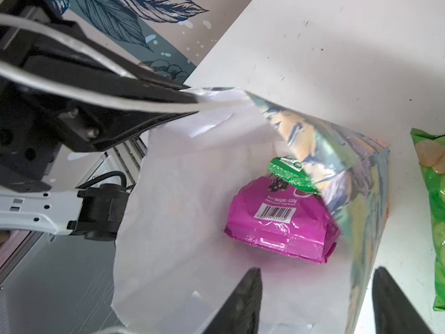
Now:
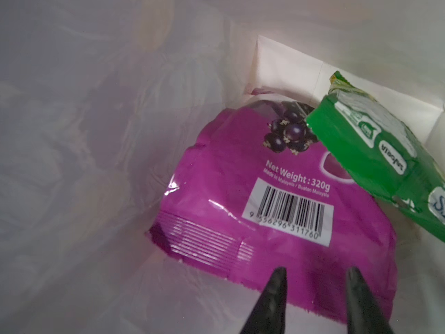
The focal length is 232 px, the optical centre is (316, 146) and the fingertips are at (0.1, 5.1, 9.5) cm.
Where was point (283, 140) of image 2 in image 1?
[278, 186]
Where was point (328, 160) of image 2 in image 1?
[297, 190]
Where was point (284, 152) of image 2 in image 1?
[277, 191]
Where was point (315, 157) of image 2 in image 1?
[291, 190]
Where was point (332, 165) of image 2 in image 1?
[298, 191]
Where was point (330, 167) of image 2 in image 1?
[298, 192]
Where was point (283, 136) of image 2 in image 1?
[278, 184]
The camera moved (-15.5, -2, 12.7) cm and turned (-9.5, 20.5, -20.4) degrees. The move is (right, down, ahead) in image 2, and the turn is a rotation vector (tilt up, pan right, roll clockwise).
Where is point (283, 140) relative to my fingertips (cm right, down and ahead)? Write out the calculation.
Match in image 1: (278, 186)
Lens distortion: small
With the camera's turn undone = (278, 186) rotated by (9.5, -20.5, 20.4) degrees = (179, 117)
Shift in x = 179 - 283 = -104 px
Pixels from centre = 179 - 316 = -137 px
Depth = (focal length * move right - pixels from centre * move ahead) / shift = (232 * (-15.5) - (-137) * 12.7) / (-104) = (-3596 - (-1739.9)) / (-104) = -1856.1 / (-104) = 17.8 cm
Right of the camera = (x - centre x) * depth / focal length = (283 - 316) * 17.8 / 232 = -2.5 cm
Down from the camera = (y - centre y) * depth / focal length = (140 - 146) * 17.8 / 232 = -0.5 cm
From the fingertips = (right, down, depth) - fingertips = (-2.5, -0.5, 17.8) - (0.1, 5.1, 9.5) = (-2.6, -5.6, 8.3) cm
Between the fingers? no
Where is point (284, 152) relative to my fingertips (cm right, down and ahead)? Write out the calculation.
Match in image 1: (277, 191)
Lens distortion: small
With the camera's turn undone = (277, 191) rotated by (9.5, -20.5, 20.4) degrees = (176, 121)
Shift in x = 176 - 284 = -108 px
Pixels from centre = 176 - 316 = -140 px
Depth = (focal length * move right - pixels from centre * move ahead) / shift = (232 * (-15.5) - (-140) * 12.7) / (-108) = (-3596 - (-1778)) / (-108) = -1818 / (-108) = 16.8 cm
Right of the camera = (x - centre x) * depth / focal length = (284 - 316) * 16.8 / 232 = -2.3 cm
Down from the camera = (y - centre y) * depth / focal length = (152 - 146) * 16.8 / 232 = 0.4 cm
From the fingertips = (right, down, depth) - fingertips = (-2.3, 0.4, 16.8) - (0.1, 5.1, 9.5) = (-2.4, -4.7, 7.3) cm
Between the fingers? no
